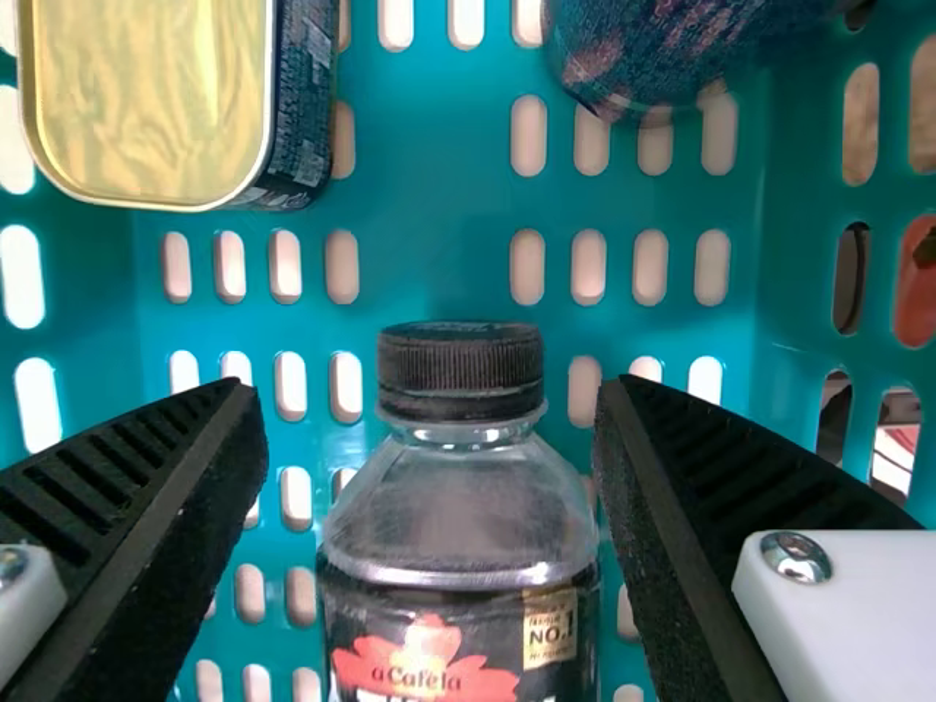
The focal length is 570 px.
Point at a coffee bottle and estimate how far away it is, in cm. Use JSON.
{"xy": [461, 512], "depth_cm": 11.9}
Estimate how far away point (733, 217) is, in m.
0.16
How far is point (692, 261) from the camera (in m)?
0.17
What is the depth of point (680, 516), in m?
0.08
